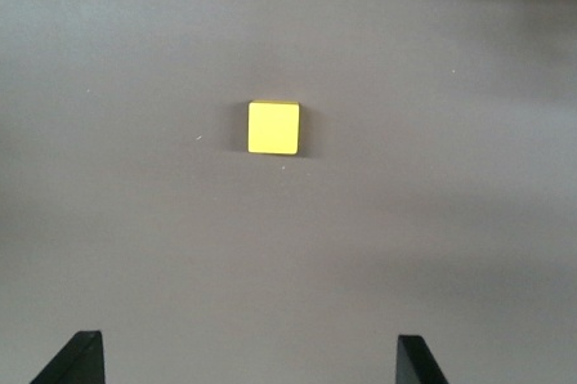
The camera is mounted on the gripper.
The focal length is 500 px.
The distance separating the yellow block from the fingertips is 35.4cm.
